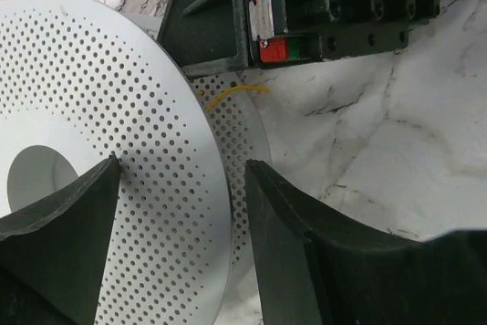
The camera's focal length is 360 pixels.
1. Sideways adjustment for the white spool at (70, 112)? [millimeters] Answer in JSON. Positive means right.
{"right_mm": -52}
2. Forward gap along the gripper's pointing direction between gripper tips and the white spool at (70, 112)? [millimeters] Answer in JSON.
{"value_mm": 26}
